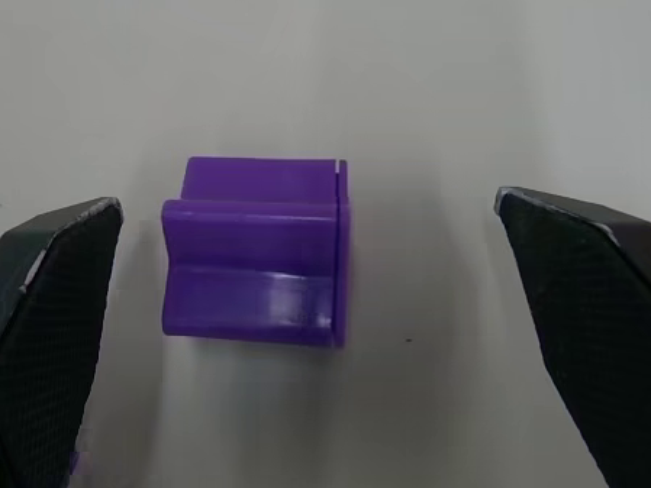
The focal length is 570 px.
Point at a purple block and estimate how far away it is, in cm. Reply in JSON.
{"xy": [257, 228], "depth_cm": 9.1}
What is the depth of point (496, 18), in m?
0.14
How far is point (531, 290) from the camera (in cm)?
8.9
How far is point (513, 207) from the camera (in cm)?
9.3
